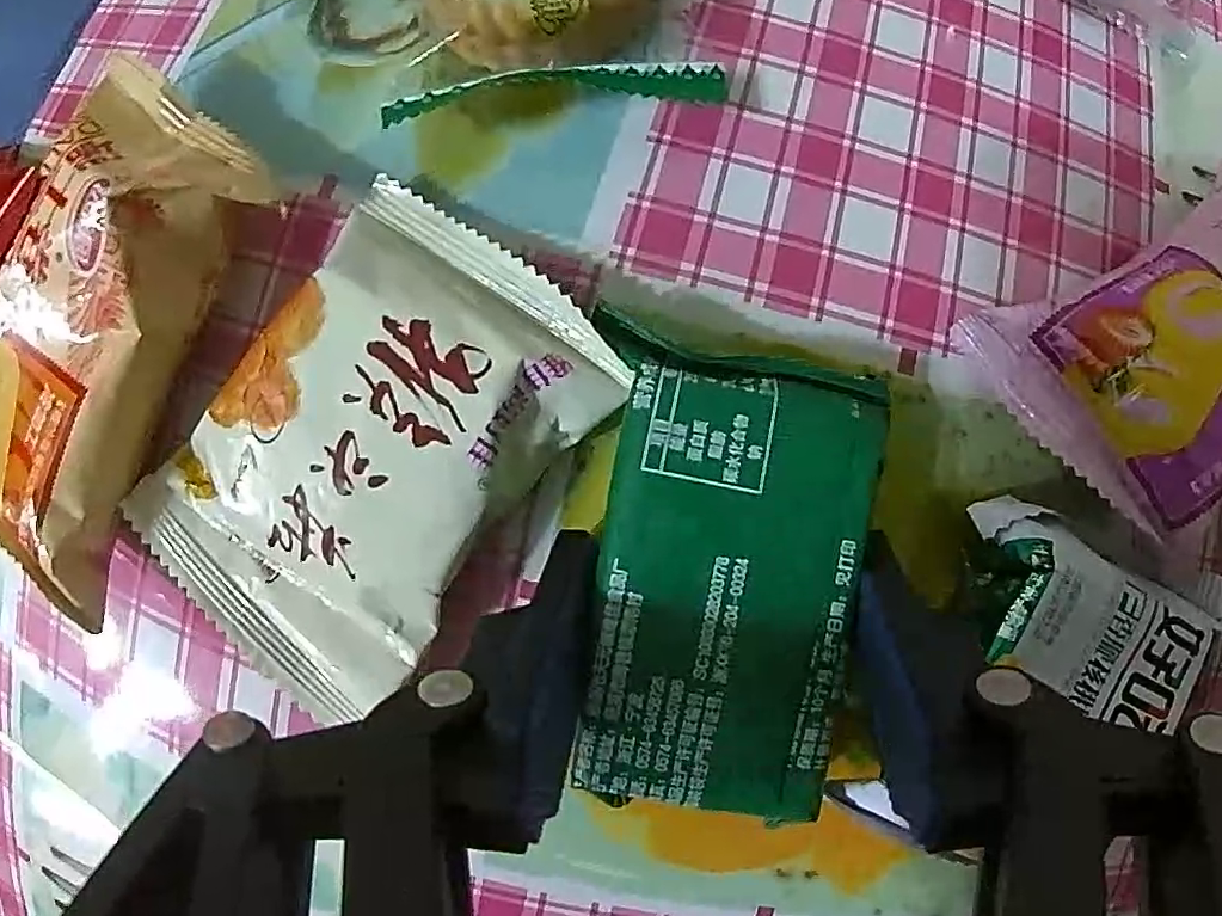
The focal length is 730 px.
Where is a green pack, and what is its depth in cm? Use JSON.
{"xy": [748, 461], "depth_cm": 10.8}
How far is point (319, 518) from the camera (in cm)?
10.8
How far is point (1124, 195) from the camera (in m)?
0.159
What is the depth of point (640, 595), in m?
0.101
